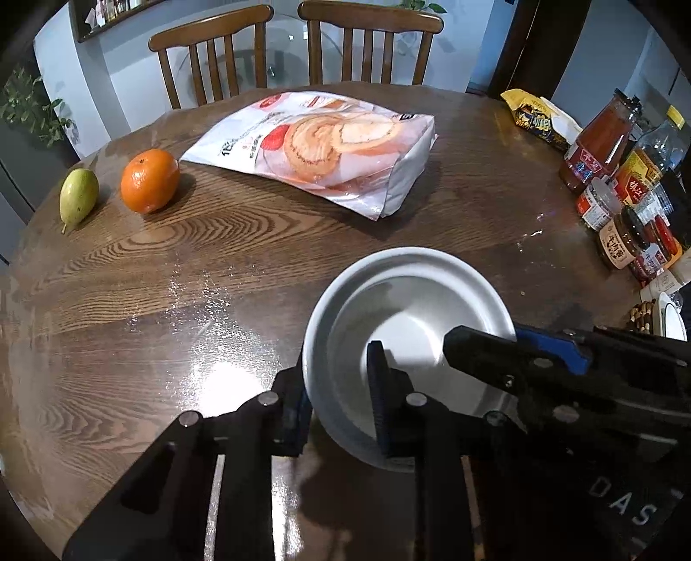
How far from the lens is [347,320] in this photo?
4.32 inches

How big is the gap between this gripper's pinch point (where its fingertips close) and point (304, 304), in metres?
0.052

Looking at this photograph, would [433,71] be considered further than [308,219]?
Yes

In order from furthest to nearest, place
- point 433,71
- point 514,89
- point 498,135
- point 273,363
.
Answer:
point 433,71 > point 514,89 > point 498,135 > point 273,363

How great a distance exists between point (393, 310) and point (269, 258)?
10.1 centimetres

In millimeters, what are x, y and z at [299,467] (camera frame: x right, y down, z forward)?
(-27, 106, 124)

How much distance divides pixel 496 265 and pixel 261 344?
7.45 inches

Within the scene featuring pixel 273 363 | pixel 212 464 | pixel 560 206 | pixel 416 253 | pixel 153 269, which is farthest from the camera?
pixel 560 206

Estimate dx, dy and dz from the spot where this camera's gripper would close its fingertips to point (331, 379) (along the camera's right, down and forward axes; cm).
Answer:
(-0.5, 0.2, -3.6)

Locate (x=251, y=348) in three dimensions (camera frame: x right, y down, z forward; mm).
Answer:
(-59, 41, 153)

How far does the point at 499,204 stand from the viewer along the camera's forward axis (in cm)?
22.9

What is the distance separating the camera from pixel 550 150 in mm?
320

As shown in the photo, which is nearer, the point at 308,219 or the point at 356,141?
the point at 356,141

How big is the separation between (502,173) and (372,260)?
0.261 metres

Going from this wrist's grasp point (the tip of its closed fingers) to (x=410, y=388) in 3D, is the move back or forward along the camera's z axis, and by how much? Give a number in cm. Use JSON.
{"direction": "back", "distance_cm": 4.5}

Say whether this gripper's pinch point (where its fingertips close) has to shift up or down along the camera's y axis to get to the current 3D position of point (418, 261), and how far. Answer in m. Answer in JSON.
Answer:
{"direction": "up", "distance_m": 0.044}

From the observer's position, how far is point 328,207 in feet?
0.679

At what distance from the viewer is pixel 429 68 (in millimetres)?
949

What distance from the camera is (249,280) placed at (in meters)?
0.173

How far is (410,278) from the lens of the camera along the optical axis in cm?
11.2

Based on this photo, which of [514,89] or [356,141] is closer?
[356,141]

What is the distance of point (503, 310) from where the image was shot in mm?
96

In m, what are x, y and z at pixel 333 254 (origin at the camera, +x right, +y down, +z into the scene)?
(-0.010, -0.020, 0.187)

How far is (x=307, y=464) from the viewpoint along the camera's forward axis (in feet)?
0.410

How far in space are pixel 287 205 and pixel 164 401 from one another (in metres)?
0.174

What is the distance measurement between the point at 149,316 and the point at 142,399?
0.062 metres

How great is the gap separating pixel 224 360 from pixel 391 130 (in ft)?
0.631
